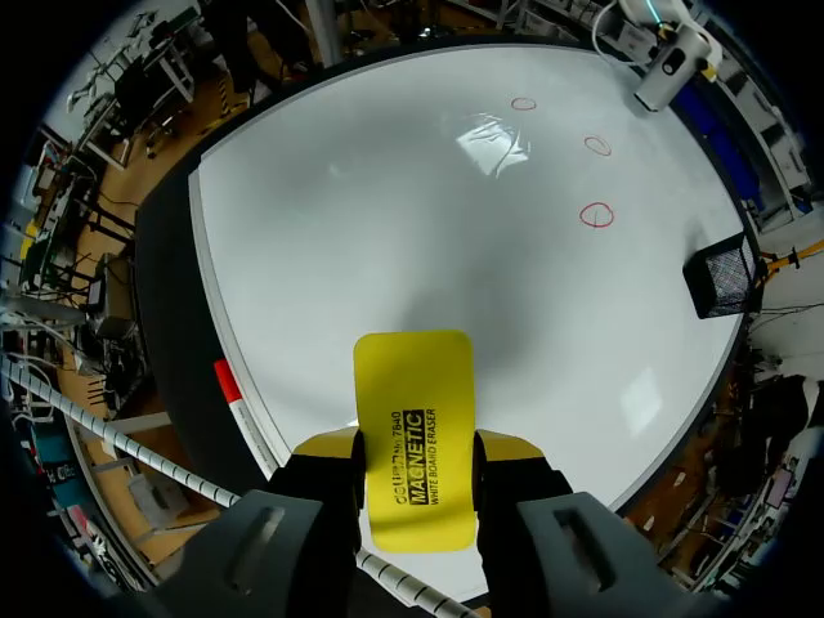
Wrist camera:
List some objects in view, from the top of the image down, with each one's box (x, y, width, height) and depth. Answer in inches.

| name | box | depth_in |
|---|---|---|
| white whiteboard | [191, 45, 551, 462] | 8.1 |
| red whiteboard marker | [214, 359, 64, 120] | 6.9 |

